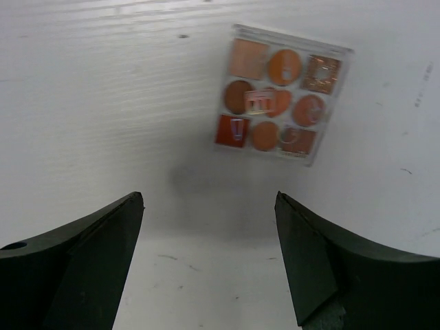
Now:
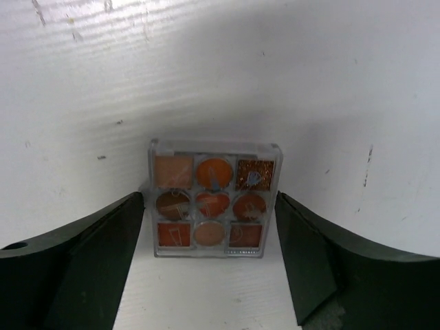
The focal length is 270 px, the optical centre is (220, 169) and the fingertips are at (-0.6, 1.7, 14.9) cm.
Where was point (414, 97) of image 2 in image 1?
out of view
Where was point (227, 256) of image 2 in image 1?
[278, 156]
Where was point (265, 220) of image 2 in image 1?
[321, 127]
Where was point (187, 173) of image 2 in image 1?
[259, 62]
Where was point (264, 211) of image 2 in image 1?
[321, 117]
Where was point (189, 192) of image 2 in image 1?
[257, 84]
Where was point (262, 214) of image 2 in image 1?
[319, 119]
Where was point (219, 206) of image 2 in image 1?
[281, 104]
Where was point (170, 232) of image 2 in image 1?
[231, 123]
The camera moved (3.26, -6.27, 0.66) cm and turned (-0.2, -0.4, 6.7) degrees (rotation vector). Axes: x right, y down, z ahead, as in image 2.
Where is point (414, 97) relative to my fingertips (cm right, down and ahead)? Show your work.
In image 1: out of view, so can't triangulate
Depth by eye ≈ 13.3 cm
Right of the camera ≈ 9.7 cm
Down from the camera ≈ -3.6 cm
From the fingertips = (right, down, depth) - fingertips = (9.7, -3.6, 13.3) - (-0.6, 1.7, 14.9) = (10.3, -5.3, -1.6) cm
Between the fingers? no
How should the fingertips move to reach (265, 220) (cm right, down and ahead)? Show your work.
In image 1: (321, 127)
Lens distortion: small
With the camera's turn undone = (321, 127) rotated by (0.2, 0.4, -6.7) degrees = (318, 114)
Disparity in y = 114 - 220 = -106 px
Pixels from centre = 114 - 169 = -55 px
Depth = (focal length * move down - pixels from centre * move ahead) / disparity = (270 * (-6.27) - (-55) * 0.66) / (-106) = (-1692.9 - (-36.3)) / (-106) = -1656.6 / (-106) = 15.6 cm
Right of the camera = (x - centre x) * depth / focal length = (265 - 220) * 15.6 / 270 = 2.6 cm
Down from the camera = (y - centre y) * depth / focal length = (220 - 169) * 15.6 / 270 = 2.9 cm
From the fingertips = (right, down, depth) - fingertips = (2.6, 2.9, 15.6) - (-0.6, 1.7, 14.9) = (3.2, 1.2, 0.7) cm
Between the fingers? maybe
